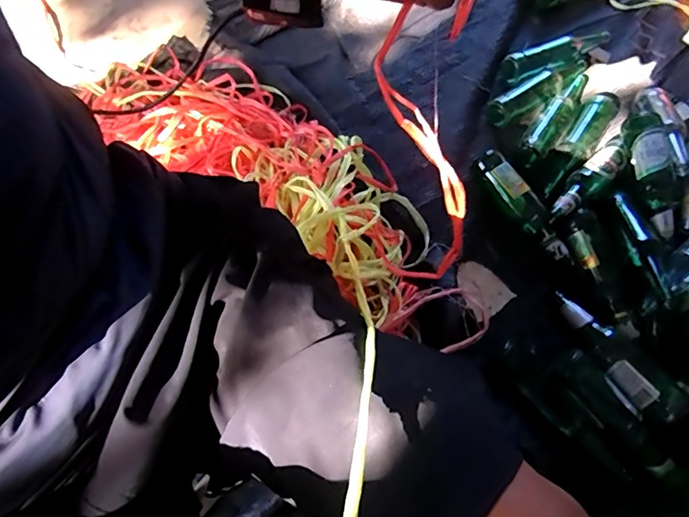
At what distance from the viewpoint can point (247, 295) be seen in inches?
13.13

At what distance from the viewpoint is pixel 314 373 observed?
29.3 centimetres

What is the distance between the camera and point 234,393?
12.45 inches

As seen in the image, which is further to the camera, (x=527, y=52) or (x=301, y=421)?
(x=527, y=52)

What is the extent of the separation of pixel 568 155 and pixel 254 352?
839 mm

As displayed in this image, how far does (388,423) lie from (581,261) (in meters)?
0.704

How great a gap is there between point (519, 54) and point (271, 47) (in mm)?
563

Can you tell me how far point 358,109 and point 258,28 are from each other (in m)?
0.320

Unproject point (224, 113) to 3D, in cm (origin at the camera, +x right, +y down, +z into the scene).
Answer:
(-23.1, -27.9, 88.4)

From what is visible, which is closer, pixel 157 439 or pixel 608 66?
pixel 157 439

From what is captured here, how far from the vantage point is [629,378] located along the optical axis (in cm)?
71.7

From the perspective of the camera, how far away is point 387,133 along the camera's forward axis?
101.0 centimetres

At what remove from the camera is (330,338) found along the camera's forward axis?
30.8cm

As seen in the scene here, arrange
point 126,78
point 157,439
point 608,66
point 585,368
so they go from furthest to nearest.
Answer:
1. point 608,66
2. point 126,78
3. point 585,368
4. point 157,439

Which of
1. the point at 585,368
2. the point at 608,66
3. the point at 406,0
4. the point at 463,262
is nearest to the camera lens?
the point at 406,0

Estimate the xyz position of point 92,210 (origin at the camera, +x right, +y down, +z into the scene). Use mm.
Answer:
(-164, -31, 299)

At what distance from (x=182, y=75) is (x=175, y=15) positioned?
0.260 m

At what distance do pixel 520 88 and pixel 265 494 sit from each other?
93.0 cm

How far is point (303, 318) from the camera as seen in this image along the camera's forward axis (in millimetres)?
322

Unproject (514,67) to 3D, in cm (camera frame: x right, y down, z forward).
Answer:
(38.0, -42.6, 102.1)

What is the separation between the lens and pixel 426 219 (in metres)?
0.899

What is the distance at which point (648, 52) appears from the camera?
1100mm
